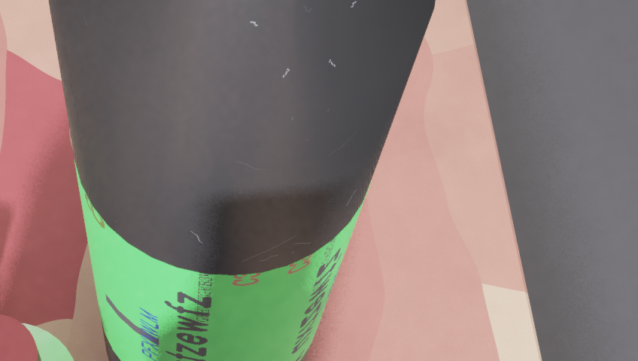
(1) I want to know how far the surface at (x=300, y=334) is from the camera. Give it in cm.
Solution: Looks like 32.7cm.
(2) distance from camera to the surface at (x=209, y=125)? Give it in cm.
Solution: Its depth is about 19.3cm.
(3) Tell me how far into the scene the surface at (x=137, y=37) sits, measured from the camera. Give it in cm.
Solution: Roughly 18.4cm from the viewpoint.
